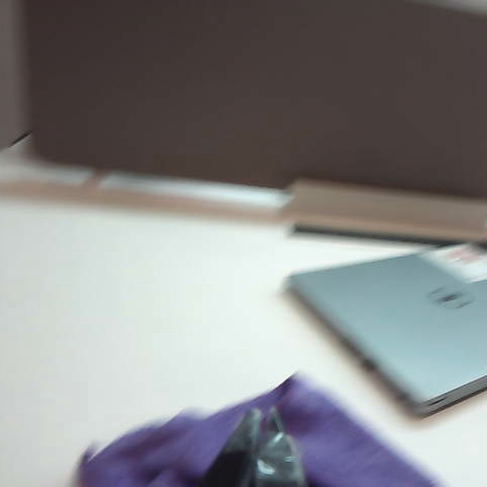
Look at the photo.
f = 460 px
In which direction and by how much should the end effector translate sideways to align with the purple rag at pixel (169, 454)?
My estimate is 3.2 in left.

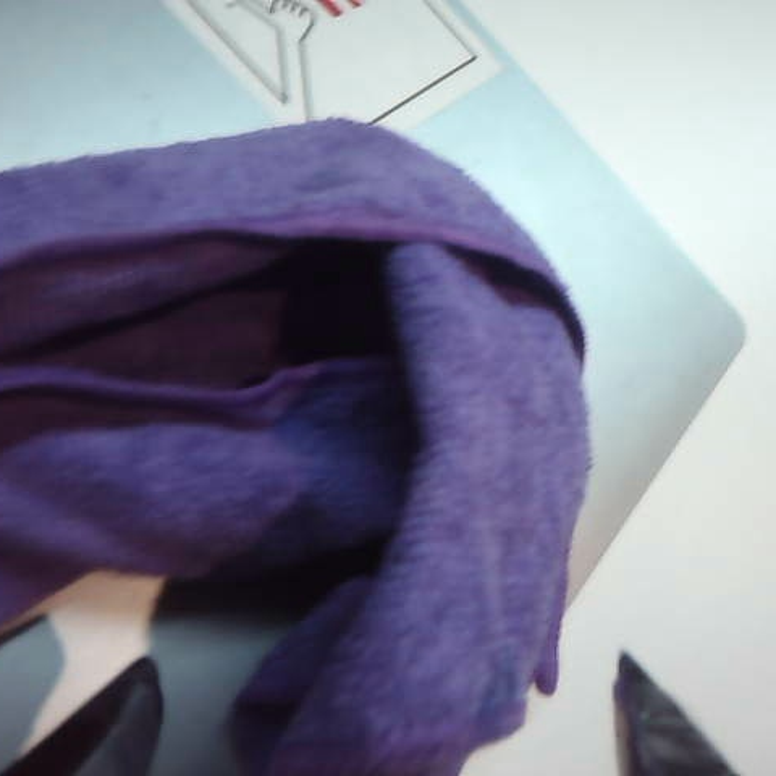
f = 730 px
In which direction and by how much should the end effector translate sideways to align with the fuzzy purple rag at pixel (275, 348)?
My estimate is 1.2 in left.

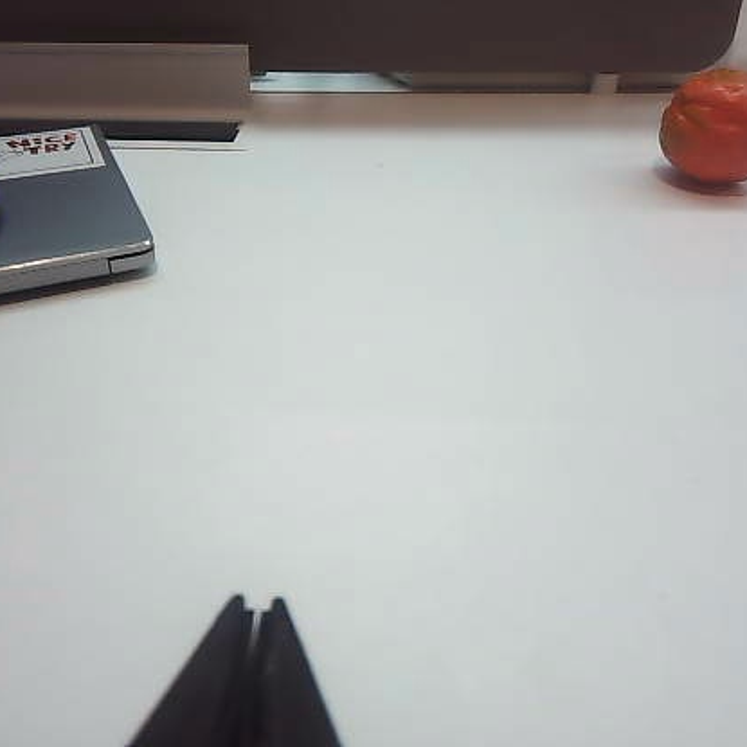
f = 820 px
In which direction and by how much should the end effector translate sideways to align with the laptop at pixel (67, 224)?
My estimate is 6.2 in left.

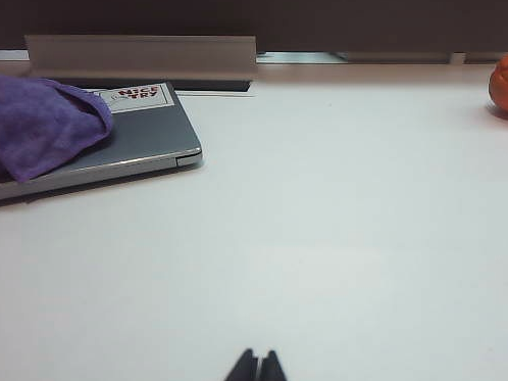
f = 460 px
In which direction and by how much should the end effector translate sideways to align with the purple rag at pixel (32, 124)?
My estimate is 9.5 in left.

